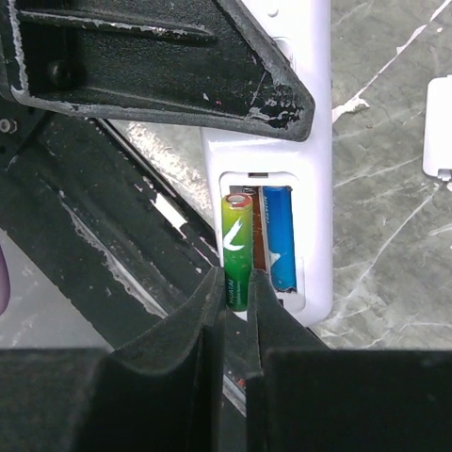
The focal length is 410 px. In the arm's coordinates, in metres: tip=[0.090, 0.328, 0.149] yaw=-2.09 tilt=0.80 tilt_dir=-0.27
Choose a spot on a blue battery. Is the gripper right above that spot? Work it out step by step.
Blue battery: pixel (275, 193)
Going straight down, the gripper lands at: (296, 231)
Offset right in the image ≈ 0.015 m (measured in the arm's xy plane; from this camera angle, the point appears left of the landing spot)
Offset up in the image ≈ 0.030 m
Image right, in the arm's axes = (cos(yaw), sin(yaw)) = (cos(-2.09), sin(-2.09)) = (-0.496, -0.868)
Image up, in the arm's axes = (-sin(yaw), cos(yaw)) = (0.868, -0.496)
Move = offset right * image right + offset up * image up = 0.015 * (-0.496, -0.868) + 0.030 * (0.868, -0.496) = (0.019, -0.028) m
Goal = tip + move = (0.090, 0.328) + (0.019, -0.028) = (0.109, 0.300) m
Distance to move = sqrt(0.019^2 + (-0.028)^2) = 0.034 m
Lined up (within 0.02 m)? 0.034 >= 0.02, so no
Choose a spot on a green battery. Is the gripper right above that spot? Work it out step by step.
Green battery: pixel (236, 202)
Going straight down, the gripper lands at: (296, 231)
Offset right in the image ≈ 0.004 m
Offset up in the image ≈ 0.028 m
Image right, in the arm's axes = (cos(yaw), sin(yaw)) = (cos(-2.09), sin(-2.09)) = (-0.496, -0.868)
Image up, in the arm's axes = (-sin(yaw), cos(yaw)) = (0.868, -0.496)
Move = offset right * image right + offset up * image up = 0.004 * (-0.496, -0.868) + 0.028 * (0.868, -0.496) = (0.022, -0.017) m
Goal = tip + move = (0.090, 0.328) + (0.022, -0.017) = (0.112, 0.311) m
Distance to move = sqrt(0.022^2 + (-0.017)^2) = 0.028 m
Lined up (within 0.02 m)? 0.028 >= 0.02, so no
